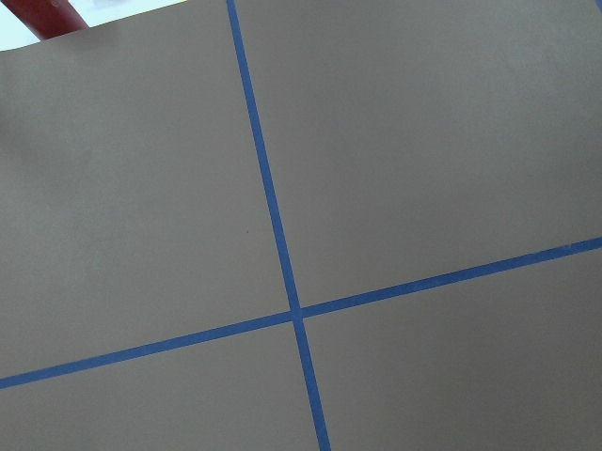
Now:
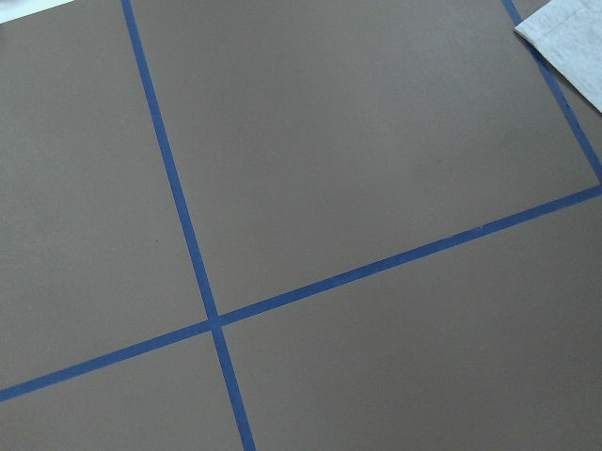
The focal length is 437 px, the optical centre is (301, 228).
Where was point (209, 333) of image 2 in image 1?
[290, 323]
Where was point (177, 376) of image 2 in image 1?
[258, 360]
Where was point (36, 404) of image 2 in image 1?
[129, 372]
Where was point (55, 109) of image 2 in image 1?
[160, 102]
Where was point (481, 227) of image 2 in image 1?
[568, 246]
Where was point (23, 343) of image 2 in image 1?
[121, 315]
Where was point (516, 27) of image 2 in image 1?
out of view
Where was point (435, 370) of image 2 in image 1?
[511, 383]
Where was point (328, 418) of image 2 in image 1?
[401, 417]
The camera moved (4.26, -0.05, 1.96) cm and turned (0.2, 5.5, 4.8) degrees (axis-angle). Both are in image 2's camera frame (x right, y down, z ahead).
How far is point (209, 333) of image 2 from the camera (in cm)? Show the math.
In image 1: (290, 323)
Lens distortion: small
Without the rotation = (290, 323) rotated by (-0.2, -5.5, -4.8) degrees = (256, 328)
Disparity in x = 256 − 209 = 47 px
Pixels from centre = 256 − 301 = -45 px
Depth = (focal length × move right − pixels from centre × move ahead) / disparity = (437 × 4.26 − (-45) × 1.96) / 47 = (1861.62 − (-88.2)) / 47 = 1949.82 / 47 = 41.5 cm
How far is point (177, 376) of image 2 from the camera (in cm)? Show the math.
In image 1: (258, 360)
Lens distortion: small
Without the rotation = (258, 360) rotated by (-0.2, -5.5, -4.8) degrees = (227, 368)
Disparity in x = 227 − 177 = 50 px
Pixels from centre = 227 − 301 = -74 px
Depth = (focal length × move right − pixels from centre × move ahead) / disparity = (437 × 4.26 − (-74) × 1.96) / 50 = (1861.62 − (-145.04)) / 50 = 2006.66 / 50 = 40.1 cm
